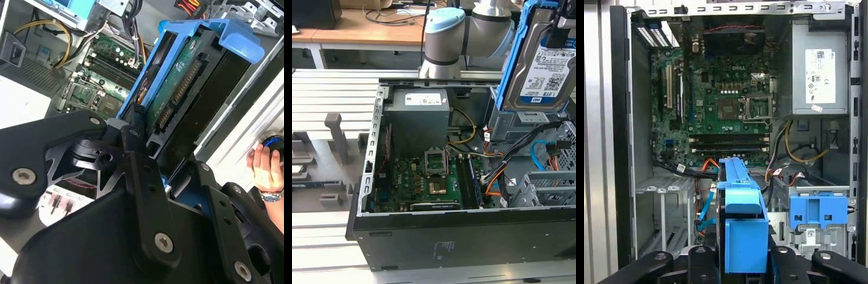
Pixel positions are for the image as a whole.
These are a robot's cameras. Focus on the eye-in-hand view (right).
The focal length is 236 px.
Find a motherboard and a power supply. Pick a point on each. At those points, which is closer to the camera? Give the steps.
Motherboard: at (717, 100), depth ≈ 48.0 cm
Power supply: at (820, 70), depth ≈ 33.7 cm
Depths: 33.7 < 48.0
Answer: power supply
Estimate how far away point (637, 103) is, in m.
0.413
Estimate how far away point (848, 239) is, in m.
0.339
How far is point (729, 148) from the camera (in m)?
0.474
